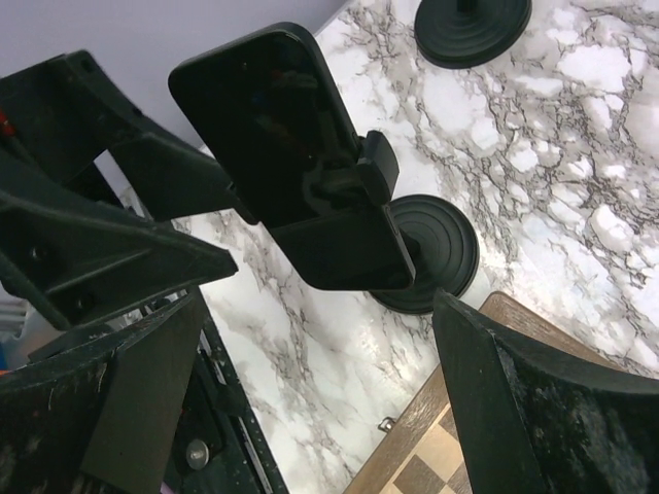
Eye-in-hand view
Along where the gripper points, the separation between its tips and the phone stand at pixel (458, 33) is 33.4 centimetres.
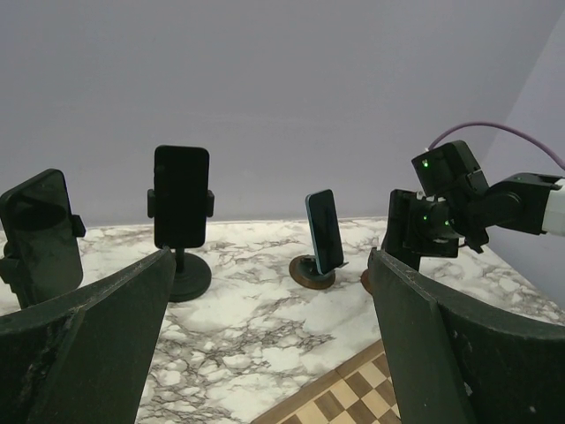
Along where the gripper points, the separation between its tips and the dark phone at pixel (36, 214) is 11.8 centimetres.
